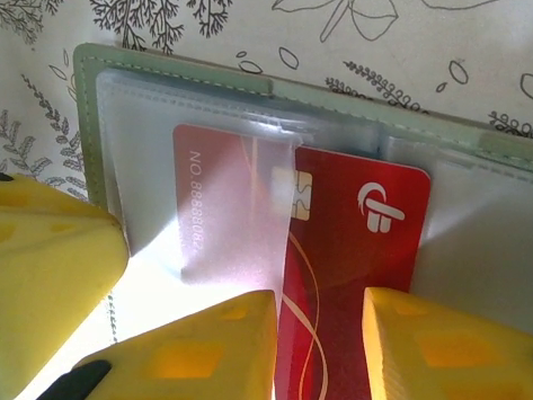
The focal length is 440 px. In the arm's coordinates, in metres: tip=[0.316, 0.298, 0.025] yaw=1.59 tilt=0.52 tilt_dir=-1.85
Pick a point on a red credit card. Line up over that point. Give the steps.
Red credit card: pixel (364, 212)
Spot straight below the gripper: (332, 297)
Gap right in the image: about 0.007 m
Gap up in the image: about 0.023 m
Image right, in the arm's axes = (cos(yaw), sin(yaw)) = (cos(1.59), sin(1.59)) = (-0.019, 1.000)
Image up, in the arm's axes = (-sin(yaw), cos(yaw)) = (-1.000, -0.019)
Move = gap right * image right + gap up * image up = 0.007 * (-0.019, 1.000) + 0.023 * (-1.000, -0.019) = (-0.023, 0.007) m
New position = tip + move = (0.316, 0.298) + (-0.023, 0.007) = (0.293, 0.305) m
Length of the move = sqrt((-0.023)^2 + 0.007^2) = 0.024 m
Lined up already (within 0.02 m)? 0.024 >= 0.02, so no
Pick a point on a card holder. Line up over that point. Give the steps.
Card holder: pixel (325, 104)
Spot straight below the gripper: (332, 297)
Gap right in the image: about -0.003 m
Gap up in the image: about 0.043 m
Image right, in the arm's axes = (cos(yaw), sin(yaw)) = (cos(1.59), sin(1.59)) = (-0.019, 1.000)
Image up, in the arm's axes = (-sin(yaw), cos(yaw)) = (-1.000, -0.019)
Move = gap right * image right + gap up * image up = -0.003 * (-0.019, 1.000) + 0.043 * (-1.000, -0.019) = (-0.043, -0.004) m
New position = tip + move = (0.316, 0.298) + (-0.043, -0.004) = (0.273, 0.294) m
Length of the move = sqrt((-0.043)^2 + (-0.004)^2) = 0.043 m
Lined up already (within 0.02 m)? 0.043 >= 0.02, so no
